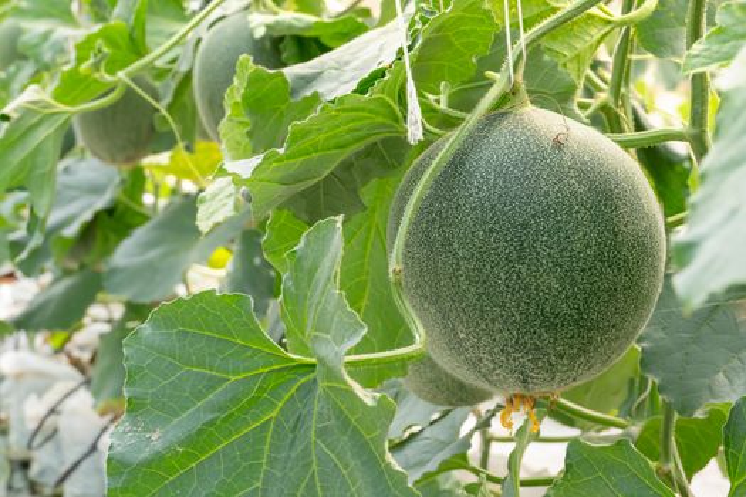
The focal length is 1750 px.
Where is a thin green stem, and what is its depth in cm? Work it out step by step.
Pixel: (488, 474)
Endpoints: (418, 480), (553, 482)
Apparent span = √((553 − 418)² + (482 − 480)²) = 135 px
True span ≈ 8.4 cm
Depth = focal length × true span / apparent span = 1750 × 8.4 / 135 = 108.9 cm
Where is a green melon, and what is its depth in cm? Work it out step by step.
Pixel: (532, 253)
Endpoints: (509, 392), (554, 114)
Apparent span = √((554 − 509)² + (392 − 114)²) = 282 px
True span ≈ 13.3 cm
Depth = focal length × true span / apparent span = 1750 × 13.3 / 282 = 82.5 cm
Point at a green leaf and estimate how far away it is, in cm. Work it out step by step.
Pixel: (373, 271)
Endpoints: (367, 186), (378, 382)
Apparent span = √((378 − 367)² + (382 − 186)²) = 196 px
True span ≈ 11.3 cm
Depth = focal length × true span / apparent span = 1750 × 11.3 / 196 = 100.9 cm
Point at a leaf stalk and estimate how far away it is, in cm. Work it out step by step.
Pixel: (588, 415)
Endpoints: (552, 402), (628, 426)
Apparent span = √((628 − 552)² + (426 − 402)²) = 80 px
True span ≈ 5.0 cm
Depth = focal length × true span / apparent span = 1750 × 5.0 / 80 = 109.4 cm
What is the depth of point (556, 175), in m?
0.819
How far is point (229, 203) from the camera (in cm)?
92.8
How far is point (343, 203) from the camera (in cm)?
96.3
